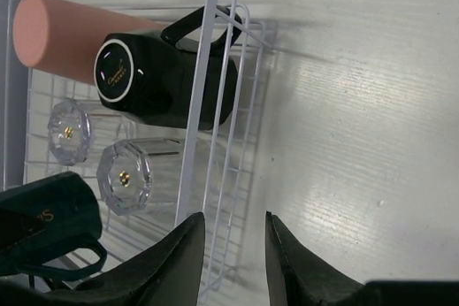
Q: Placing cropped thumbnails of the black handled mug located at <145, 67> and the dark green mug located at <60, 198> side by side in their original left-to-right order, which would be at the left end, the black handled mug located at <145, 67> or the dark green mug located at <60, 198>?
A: The dark green mug
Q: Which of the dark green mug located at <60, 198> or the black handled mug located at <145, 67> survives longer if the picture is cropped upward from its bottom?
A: The black handled mug
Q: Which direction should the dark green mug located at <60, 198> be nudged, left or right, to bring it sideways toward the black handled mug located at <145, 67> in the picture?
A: Right
